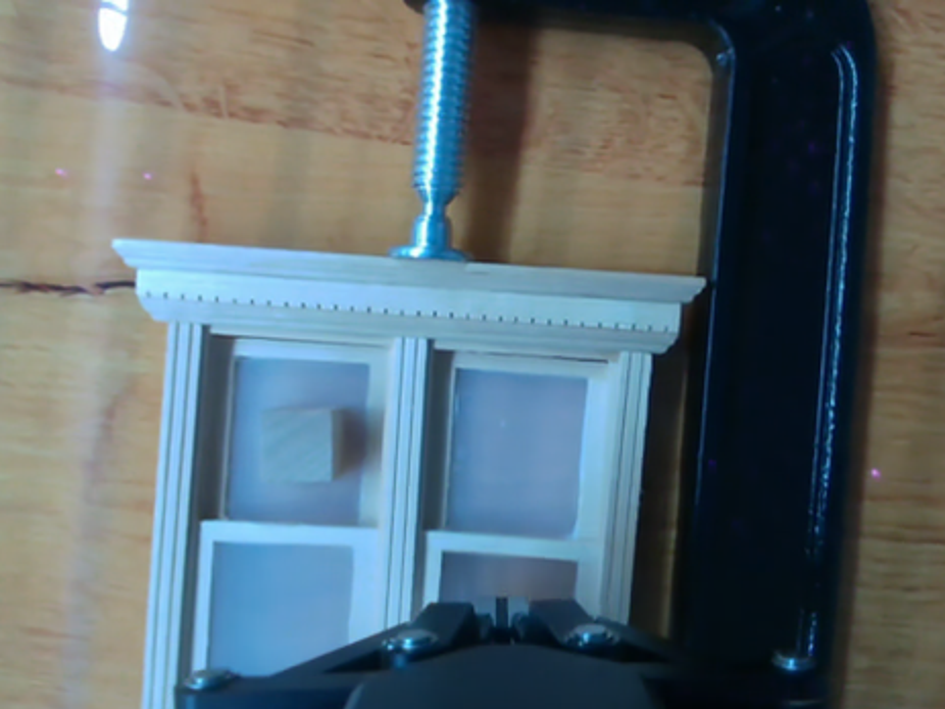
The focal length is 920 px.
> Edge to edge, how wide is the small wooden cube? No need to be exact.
21 mm
